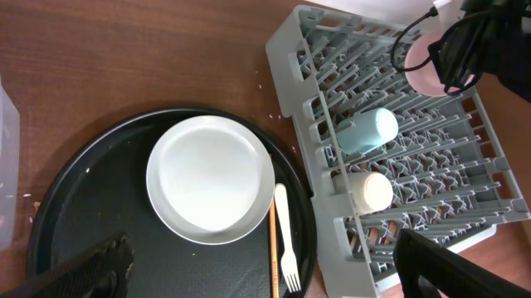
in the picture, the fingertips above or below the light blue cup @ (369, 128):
below
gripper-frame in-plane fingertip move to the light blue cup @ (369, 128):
17.1 cm to the right and 9.3 cm down
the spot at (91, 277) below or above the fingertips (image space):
below
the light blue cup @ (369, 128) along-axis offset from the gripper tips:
34.6 cm
